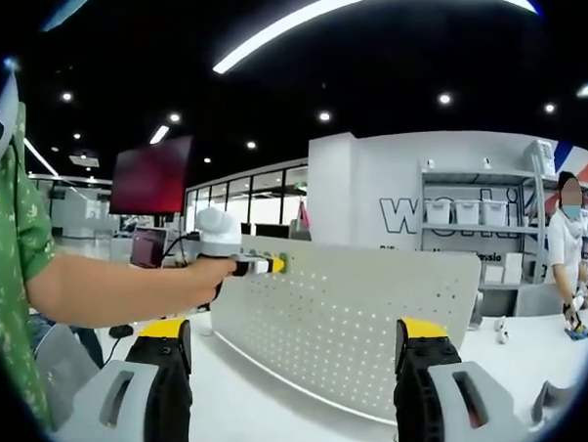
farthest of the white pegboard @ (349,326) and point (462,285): The white pegboard @ (349,326)
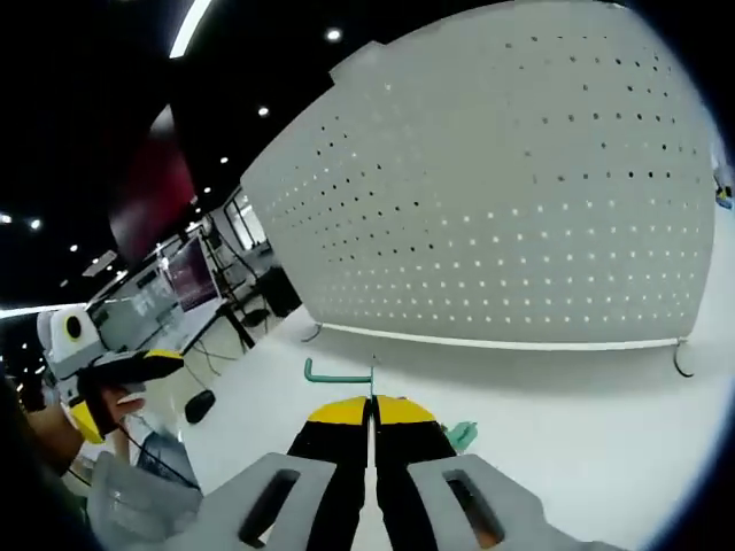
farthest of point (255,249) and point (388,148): Point (255,249)
